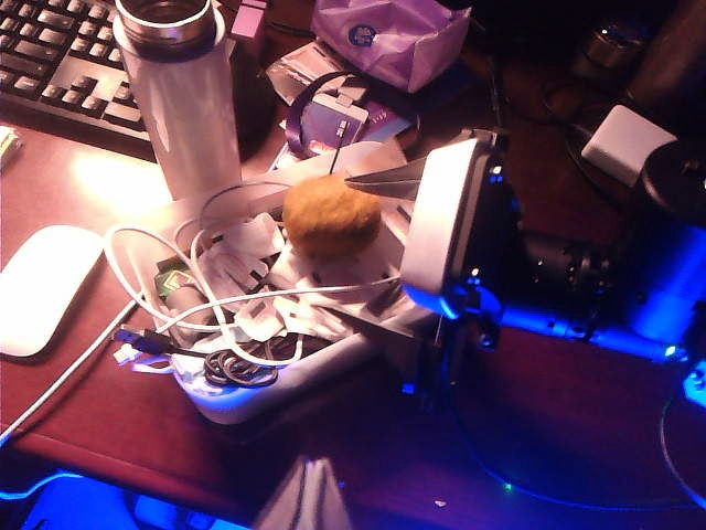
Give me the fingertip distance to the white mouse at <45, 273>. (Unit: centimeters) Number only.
39.0

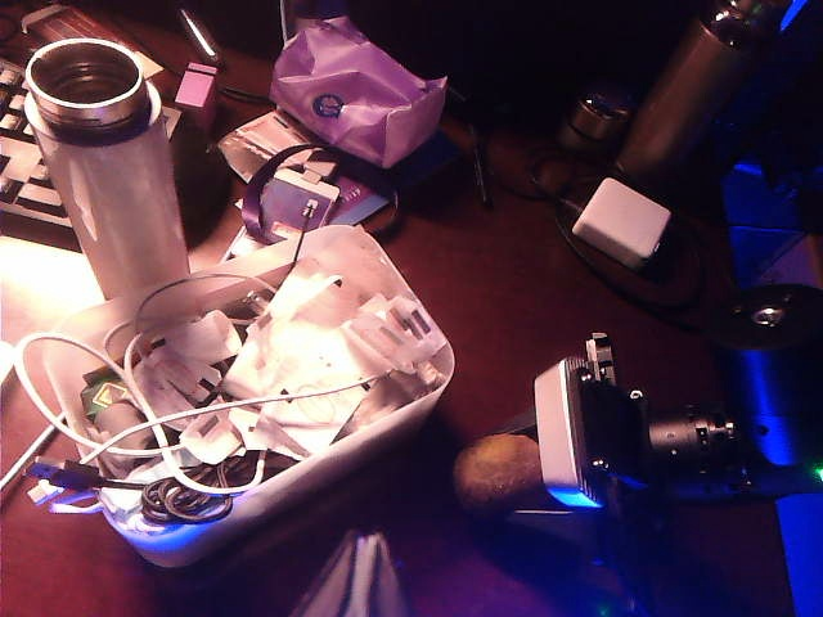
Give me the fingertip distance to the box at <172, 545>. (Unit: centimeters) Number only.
27.0

